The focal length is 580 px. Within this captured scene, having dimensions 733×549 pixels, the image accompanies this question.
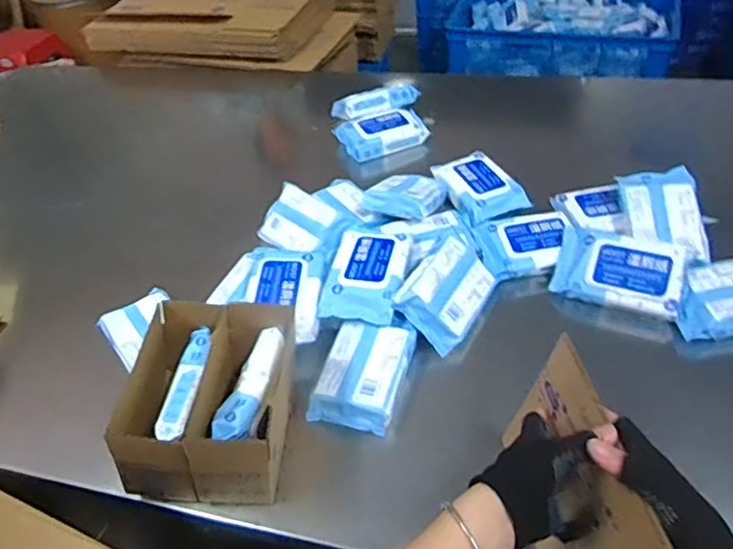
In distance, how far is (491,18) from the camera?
103.16 inches

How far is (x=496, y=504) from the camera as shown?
449 millimetres

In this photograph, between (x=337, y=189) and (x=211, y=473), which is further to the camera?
(x=337, y=189)

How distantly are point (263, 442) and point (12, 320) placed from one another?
129.5cm

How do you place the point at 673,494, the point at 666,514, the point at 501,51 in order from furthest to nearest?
the point at 501,51 → the point at 673,494 → the point at 666,514

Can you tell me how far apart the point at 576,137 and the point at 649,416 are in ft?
4.791

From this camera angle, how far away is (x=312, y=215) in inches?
37.34

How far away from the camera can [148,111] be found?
1657mm

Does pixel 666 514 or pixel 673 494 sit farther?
pixel 673 494

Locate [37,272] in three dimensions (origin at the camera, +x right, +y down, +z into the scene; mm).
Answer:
(-915, -5, 1586)

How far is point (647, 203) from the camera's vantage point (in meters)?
0.890

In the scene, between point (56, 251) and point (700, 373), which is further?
point (56, 251)

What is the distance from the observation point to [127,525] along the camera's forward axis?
121.8cm

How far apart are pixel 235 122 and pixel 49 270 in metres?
1.290

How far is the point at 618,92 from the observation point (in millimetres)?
1767

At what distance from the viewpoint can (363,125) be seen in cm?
119.2

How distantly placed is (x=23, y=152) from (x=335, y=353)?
4.032 ft

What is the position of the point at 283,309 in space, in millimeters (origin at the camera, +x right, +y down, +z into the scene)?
(-104, 45, 722)

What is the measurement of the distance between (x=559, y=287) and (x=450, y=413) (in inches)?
10.32

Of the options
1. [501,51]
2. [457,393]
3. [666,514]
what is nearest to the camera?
[666,514]

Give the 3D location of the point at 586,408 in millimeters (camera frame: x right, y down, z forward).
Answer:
(201, 123, 533)

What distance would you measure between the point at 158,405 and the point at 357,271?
31.9 centimetres

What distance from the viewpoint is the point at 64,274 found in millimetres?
1624
